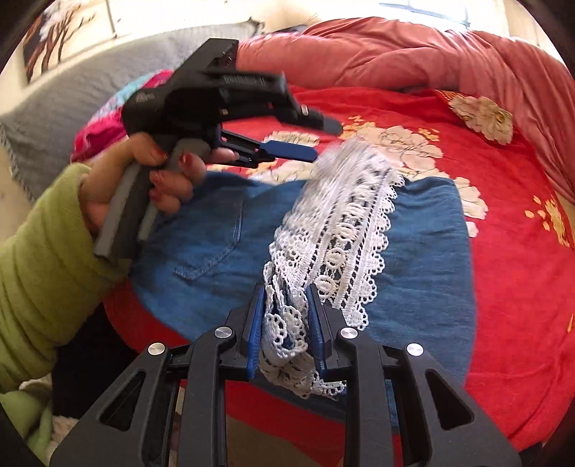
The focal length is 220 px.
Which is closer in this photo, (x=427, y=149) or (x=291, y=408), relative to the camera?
(x=291, y=408)

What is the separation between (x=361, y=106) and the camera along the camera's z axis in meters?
0.44

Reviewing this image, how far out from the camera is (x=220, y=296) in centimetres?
16.4

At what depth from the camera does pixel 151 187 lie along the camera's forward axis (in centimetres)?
14.5

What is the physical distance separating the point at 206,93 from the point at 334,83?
528 mm

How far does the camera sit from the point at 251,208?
0.727ft

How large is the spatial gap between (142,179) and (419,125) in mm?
489

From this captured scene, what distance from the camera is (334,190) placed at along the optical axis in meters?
0.17

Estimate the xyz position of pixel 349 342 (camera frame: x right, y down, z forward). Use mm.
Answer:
(23, 38, 71)

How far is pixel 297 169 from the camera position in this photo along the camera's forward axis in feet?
1.00

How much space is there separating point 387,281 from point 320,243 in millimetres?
56

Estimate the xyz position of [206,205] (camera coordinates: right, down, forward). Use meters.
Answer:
(-0.088, -0.035, 0.233)

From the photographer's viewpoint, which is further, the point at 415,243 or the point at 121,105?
the point at 121,105

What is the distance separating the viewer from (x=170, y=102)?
0.12m

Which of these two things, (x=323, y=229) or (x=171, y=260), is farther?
(x=171, y=260)

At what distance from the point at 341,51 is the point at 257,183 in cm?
52.1

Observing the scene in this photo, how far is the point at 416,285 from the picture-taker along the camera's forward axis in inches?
5.36

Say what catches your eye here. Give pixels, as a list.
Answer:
- heaped salmon pink duvet (431, 54)
- grey quilted headboard (65, 108)
- bunched white lace hem (345, 230)
